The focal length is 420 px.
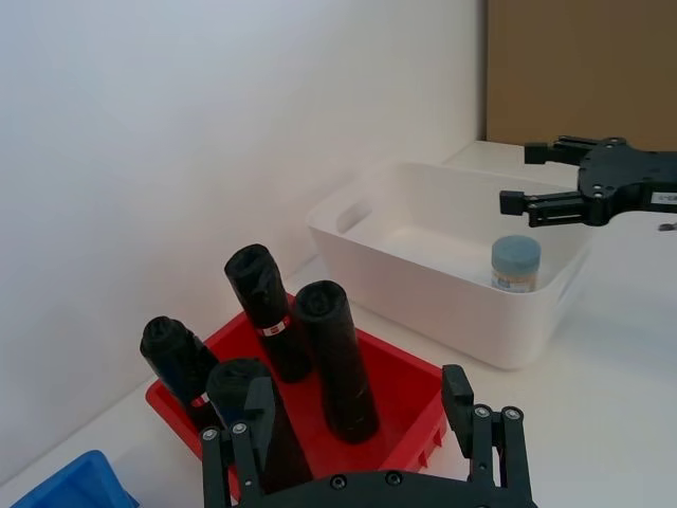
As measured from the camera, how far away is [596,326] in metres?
0.445

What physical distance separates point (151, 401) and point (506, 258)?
376mm

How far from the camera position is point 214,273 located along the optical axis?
0.526 metres

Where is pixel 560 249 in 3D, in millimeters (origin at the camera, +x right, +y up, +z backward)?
(263, -1, -497)

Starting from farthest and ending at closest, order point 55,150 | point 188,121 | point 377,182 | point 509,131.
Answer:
point 509,131
point 377,182
point 188,121
point 55,150

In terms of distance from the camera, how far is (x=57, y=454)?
43.6 centimetres

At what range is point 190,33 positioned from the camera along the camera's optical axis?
430 millimetres

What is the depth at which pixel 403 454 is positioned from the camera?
0.290 metres

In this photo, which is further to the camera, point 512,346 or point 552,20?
point 552,20

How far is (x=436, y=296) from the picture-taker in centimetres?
40.9

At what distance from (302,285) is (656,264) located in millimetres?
454

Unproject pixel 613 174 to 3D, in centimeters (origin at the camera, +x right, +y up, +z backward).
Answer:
(20.0, 5.4, -30.3)

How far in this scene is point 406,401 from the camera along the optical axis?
15.16 inches

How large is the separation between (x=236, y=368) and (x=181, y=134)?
293mm

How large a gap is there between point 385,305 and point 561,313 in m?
0.187

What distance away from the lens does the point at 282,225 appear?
1.931 ft

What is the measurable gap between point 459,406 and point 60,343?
1.362 feet

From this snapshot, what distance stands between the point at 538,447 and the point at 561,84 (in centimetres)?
64.8

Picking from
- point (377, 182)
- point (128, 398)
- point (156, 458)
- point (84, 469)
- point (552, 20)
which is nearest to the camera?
point (84, 469)

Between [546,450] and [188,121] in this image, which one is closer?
[546,450]

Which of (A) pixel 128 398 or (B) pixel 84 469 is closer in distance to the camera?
(B) pixel 84 469

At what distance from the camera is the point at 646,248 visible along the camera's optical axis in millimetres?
531

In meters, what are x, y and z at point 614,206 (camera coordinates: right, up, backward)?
(0.197, 0.030, -0.298)
